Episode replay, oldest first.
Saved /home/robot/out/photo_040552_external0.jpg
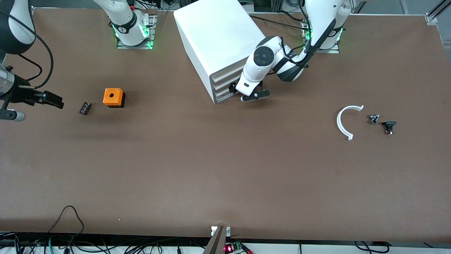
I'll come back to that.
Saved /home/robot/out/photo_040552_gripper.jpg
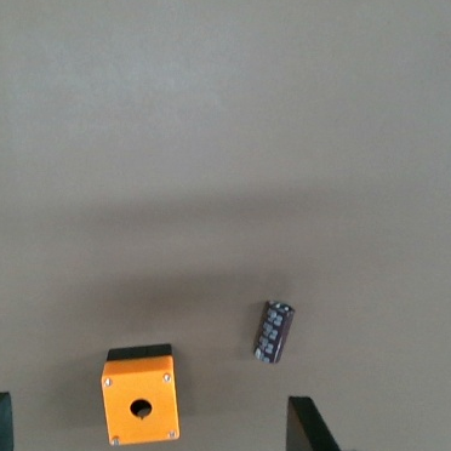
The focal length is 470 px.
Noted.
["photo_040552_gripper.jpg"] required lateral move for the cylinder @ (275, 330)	right
